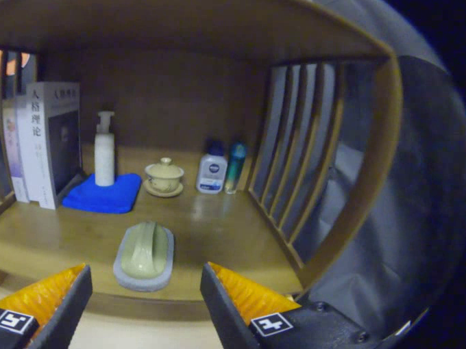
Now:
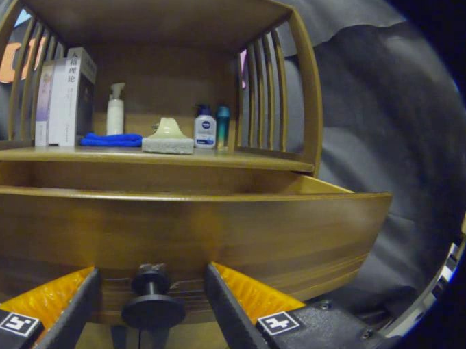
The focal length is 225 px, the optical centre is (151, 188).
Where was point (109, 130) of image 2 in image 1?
[98, 174]
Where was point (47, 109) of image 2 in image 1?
[19, 165]
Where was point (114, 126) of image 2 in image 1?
[103, 169]
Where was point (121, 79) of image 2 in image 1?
[111, 101]
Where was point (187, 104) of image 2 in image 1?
[195, 133]
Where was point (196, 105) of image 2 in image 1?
[205, 137]
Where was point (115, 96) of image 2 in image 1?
[103, 128]
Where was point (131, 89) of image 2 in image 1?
[124, 115]
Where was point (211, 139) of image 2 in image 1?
[217, 185]
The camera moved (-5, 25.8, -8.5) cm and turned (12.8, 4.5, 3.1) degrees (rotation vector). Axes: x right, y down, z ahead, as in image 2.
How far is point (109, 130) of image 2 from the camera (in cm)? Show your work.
In image 1: (98, 174)
Lens distortion: too large to triangulate
Estimated depth ~ 57.7 cm
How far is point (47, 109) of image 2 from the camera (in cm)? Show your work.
In image 1: (19, 165)
Lens distortion: too large to triangulate
Estimated depth ~ 45.2 cm
